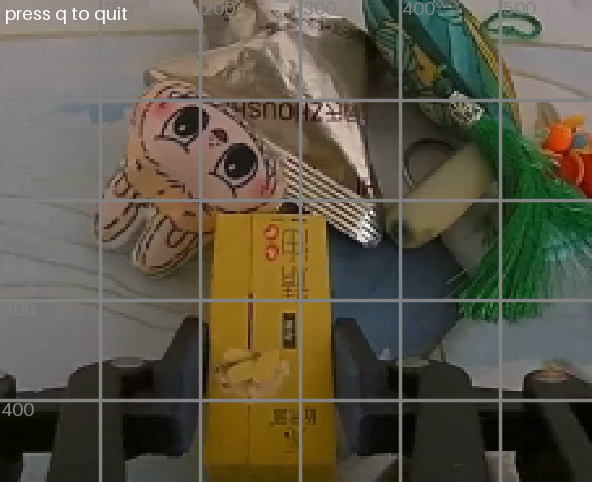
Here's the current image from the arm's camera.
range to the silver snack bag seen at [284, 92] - 19.8 cm
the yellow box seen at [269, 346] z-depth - 14.8 cm
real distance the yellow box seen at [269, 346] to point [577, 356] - 13.1 cm
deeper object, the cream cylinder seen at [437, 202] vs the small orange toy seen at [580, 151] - The small orange toy
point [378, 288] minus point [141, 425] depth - 11.0 cm
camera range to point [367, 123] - 24.4 cm
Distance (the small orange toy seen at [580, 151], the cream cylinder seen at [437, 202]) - 9.1 cm
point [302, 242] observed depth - 16.3 cm
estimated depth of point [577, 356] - 21.6 cm
